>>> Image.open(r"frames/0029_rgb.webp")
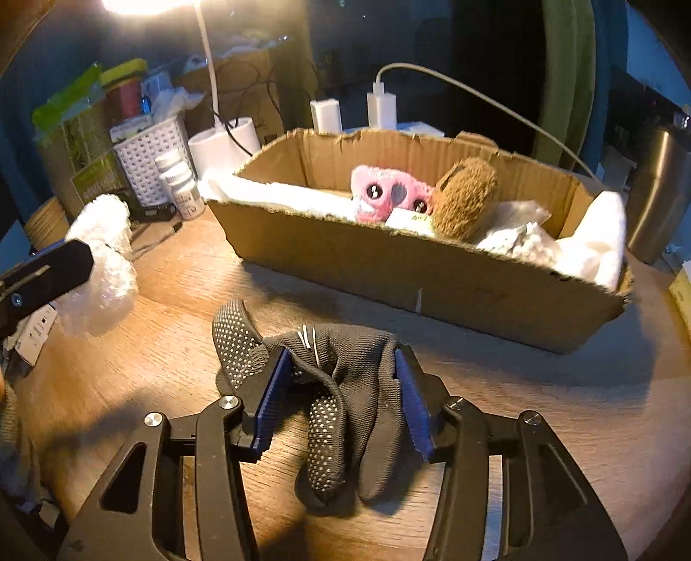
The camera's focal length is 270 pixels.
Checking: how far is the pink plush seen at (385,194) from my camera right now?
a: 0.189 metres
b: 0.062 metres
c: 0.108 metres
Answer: a
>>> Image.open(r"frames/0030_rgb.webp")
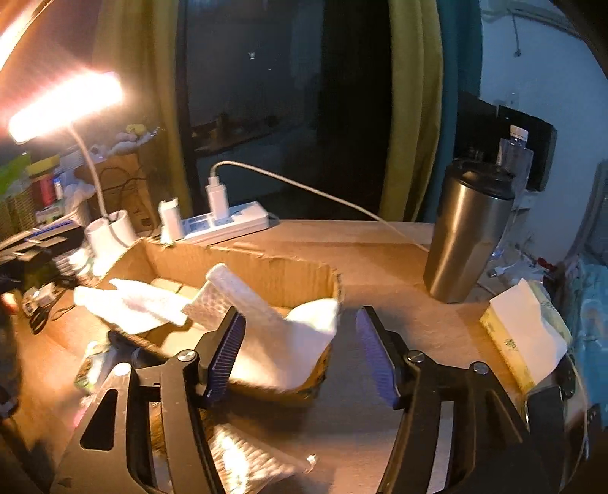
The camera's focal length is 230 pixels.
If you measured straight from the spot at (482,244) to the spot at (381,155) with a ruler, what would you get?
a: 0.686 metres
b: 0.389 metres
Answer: a
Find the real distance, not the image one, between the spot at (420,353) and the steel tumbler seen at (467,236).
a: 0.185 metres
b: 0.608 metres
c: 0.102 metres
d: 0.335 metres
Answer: a
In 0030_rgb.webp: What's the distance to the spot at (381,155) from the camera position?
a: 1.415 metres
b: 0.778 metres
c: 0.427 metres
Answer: b
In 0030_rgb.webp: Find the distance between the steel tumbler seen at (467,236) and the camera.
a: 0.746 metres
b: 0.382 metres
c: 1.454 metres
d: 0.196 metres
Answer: d
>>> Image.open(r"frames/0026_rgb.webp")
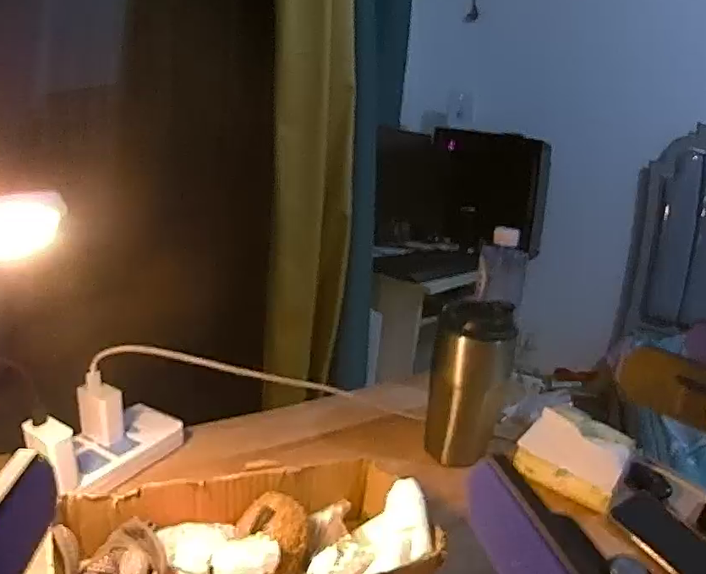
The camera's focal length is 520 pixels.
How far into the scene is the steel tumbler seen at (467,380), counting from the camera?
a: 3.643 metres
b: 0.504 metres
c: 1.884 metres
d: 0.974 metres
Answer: b
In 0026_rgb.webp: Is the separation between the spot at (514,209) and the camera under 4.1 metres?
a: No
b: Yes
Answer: b
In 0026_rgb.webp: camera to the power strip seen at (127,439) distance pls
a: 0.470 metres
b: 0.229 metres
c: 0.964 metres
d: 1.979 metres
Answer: a
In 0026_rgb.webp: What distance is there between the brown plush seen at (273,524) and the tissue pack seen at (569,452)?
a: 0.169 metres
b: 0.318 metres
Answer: b
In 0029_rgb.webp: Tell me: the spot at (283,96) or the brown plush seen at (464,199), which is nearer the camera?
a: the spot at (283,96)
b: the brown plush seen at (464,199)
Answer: b
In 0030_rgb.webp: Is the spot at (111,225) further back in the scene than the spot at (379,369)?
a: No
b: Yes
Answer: b
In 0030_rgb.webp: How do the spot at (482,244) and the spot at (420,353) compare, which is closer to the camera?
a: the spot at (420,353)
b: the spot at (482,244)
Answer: a
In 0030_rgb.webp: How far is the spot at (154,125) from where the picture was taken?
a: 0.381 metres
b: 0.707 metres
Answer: a
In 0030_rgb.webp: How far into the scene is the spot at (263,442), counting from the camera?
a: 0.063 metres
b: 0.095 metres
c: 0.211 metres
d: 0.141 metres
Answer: d
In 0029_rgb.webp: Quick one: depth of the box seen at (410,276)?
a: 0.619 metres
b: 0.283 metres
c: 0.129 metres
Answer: c
